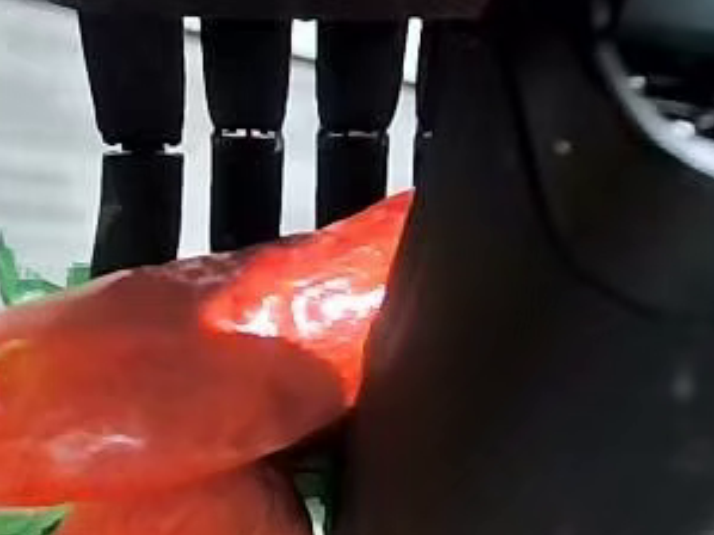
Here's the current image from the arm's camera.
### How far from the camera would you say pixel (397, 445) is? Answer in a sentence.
Looking through the camera, pixel (397, 445) is about 7.1 centimeters away.

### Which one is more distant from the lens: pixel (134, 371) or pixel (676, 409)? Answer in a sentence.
Looking at pixel (134, 371) and pixel (676, 409), the one further back is pixel (134, 371).

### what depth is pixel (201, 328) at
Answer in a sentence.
The depth of pixel (201, 328) is 9.1 centimeters.

